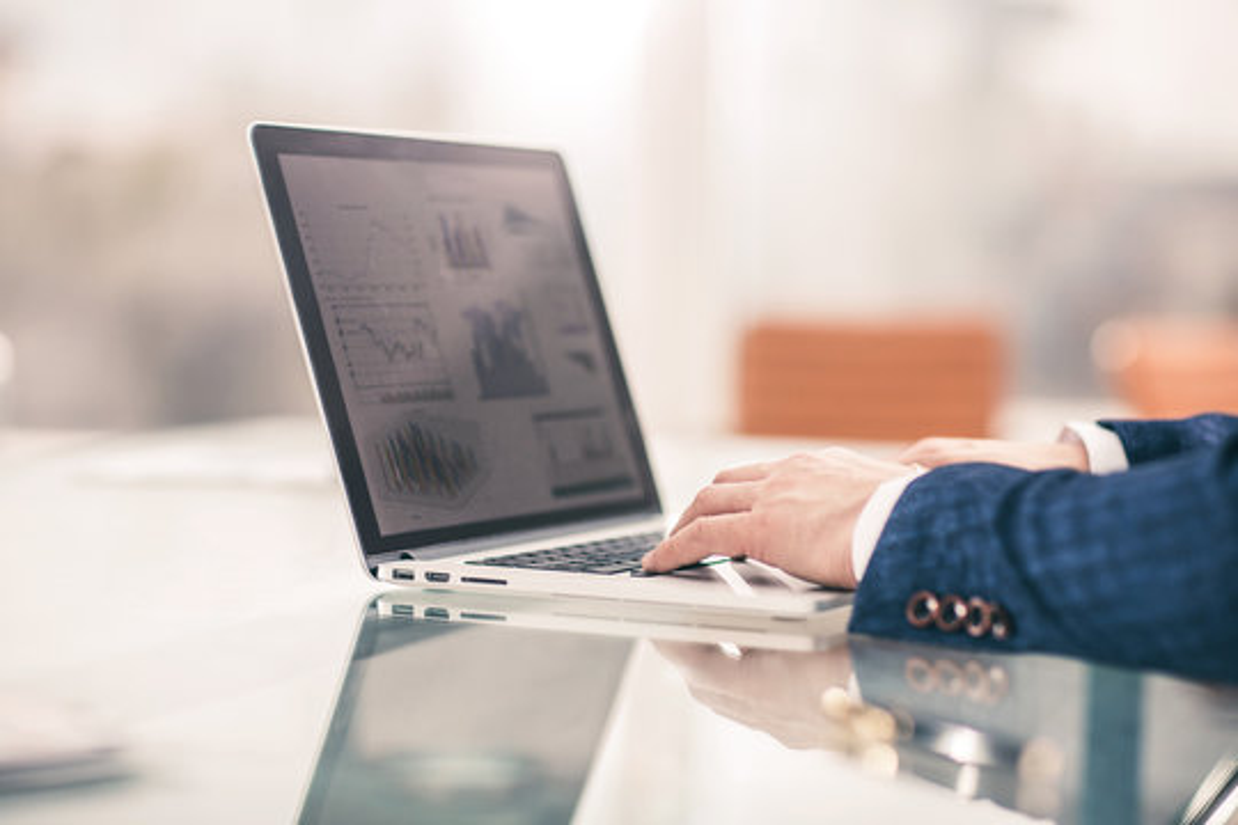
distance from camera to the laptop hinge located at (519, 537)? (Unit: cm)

122.3 centimetres

